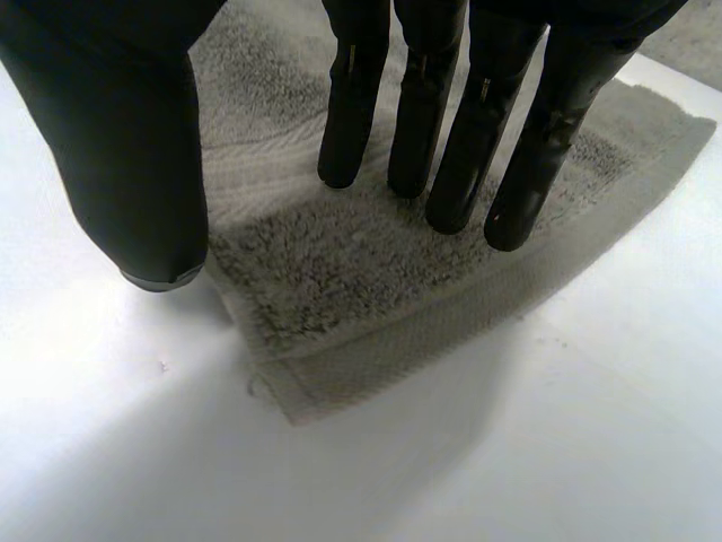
* **the spot at pixel <59, 394> observed depth:** 97 millimeters
* **the spot at pixel <604, 175> z distance from camera:** 231 millimeters
* **lens-to-spot at pixel <465, 361> distance:** 128 millimeters
* **the spot at pixel <282, 470> vs the spot at pixel <495, 318> nearer:** the spot at pixel <282, 470>
* **camera proximity the spot at pixel <714, 264> vs the spot at pixel <38, 176>:** the spot at pixel <38, 176>
